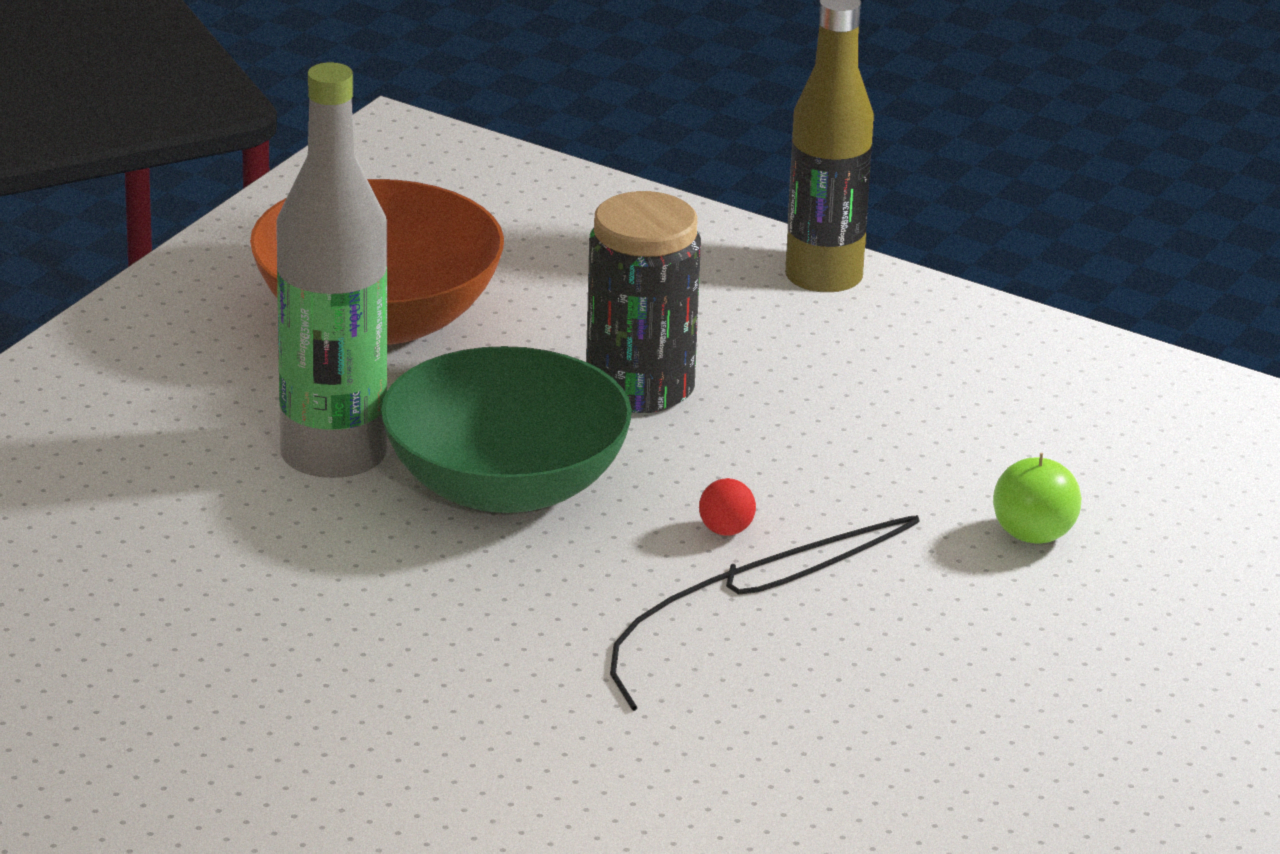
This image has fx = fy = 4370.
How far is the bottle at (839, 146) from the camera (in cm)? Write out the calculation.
Real size ≈ 5.9 cm
Edge pixels: (792, 143), (871, 148)
Size in the image = √((871 − 792)² + (148 − 143)²) = 79 px
Depth = focal length × real size / size in the image = 4370 × 5.9 / 79 = 326.4 cm
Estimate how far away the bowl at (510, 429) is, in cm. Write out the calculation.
Real size ≈ 17.0 cm
Edge pixels: (385, 429), (627, 429)
Size in the image = 627 − 385 = 242 px
Depth = focal length × real size / size in the image = 4370 × 17.0 / 242 = 307.0 cm
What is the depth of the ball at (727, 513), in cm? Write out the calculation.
Real size ≈ 3.9 cm
Edge pixels: (727, 478), (727, 535)
Size in the image = 535 − 478 = 57 px
Depth = focal length × real size / size in the image = 4370 × 3.9 / 57 = 299.0 cm
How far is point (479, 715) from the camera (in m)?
2.847
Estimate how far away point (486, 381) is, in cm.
313.4
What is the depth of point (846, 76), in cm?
325.1
